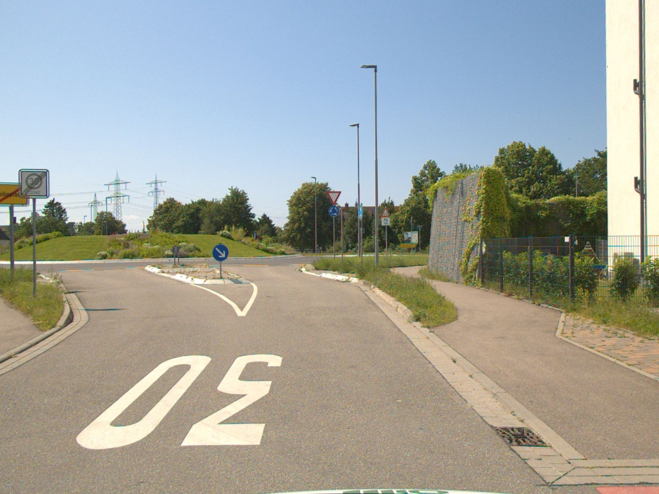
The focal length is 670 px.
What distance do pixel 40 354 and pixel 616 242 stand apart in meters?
17.6

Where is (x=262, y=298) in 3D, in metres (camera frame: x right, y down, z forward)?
(-1.75, 1.28, 17.61)

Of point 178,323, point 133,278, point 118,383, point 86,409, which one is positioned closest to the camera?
point 86,409

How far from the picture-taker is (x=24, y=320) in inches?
554

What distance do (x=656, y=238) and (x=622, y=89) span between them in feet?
16.2

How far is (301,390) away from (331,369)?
47.9 inches

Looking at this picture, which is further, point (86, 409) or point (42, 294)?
point (42, 294)

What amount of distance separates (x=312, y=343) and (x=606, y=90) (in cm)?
1613

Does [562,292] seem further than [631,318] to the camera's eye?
Yes

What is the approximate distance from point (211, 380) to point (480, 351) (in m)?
3.72

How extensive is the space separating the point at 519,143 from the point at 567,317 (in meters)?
66.2

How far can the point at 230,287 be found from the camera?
21.4 m

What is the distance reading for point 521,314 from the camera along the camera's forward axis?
1313cm

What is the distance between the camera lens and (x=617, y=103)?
20906mm

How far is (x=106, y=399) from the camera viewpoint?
681 centimetres

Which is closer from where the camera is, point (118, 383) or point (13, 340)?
point (118, 383)

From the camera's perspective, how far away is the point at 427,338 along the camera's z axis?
1057cm

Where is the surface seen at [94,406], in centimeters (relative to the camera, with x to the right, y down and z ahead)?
(-228, 148, 657)

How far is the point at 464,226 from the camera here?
24.1 metres

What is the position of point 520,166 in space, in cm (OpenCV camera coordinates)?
(2145, -859, 7369)

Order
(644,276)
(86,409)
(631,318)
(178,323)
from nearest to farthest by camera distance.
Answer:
1. (86,409)
2. (631,318)
3. (178,323)
4. (644,276)

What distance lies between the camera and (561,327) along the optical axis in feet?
37.0

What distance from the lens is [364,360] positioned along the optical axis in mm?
8706
